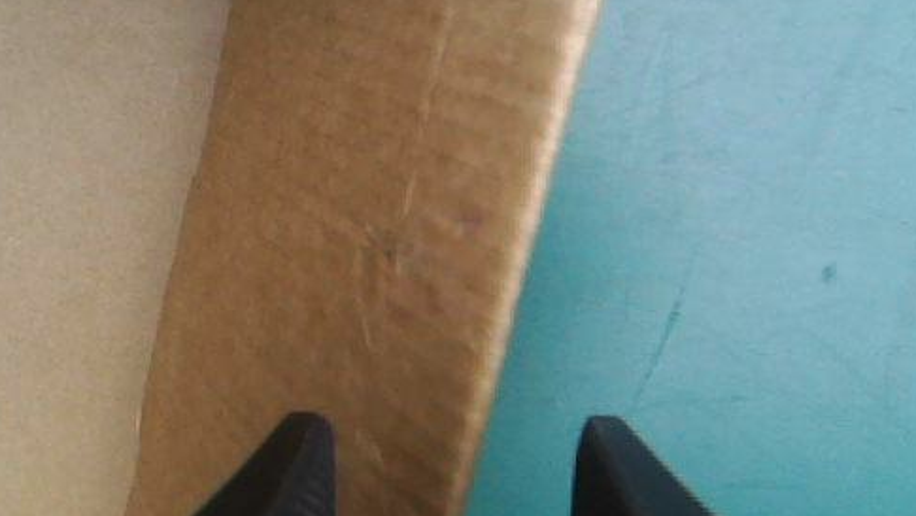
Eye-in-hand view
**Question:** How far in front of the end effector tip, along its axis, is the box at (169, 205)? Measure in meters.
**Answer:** Something like 0.105 meters.

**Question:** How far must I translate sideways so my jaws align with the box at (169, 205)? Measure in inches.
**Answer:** Just about 2.6 inches to the left.

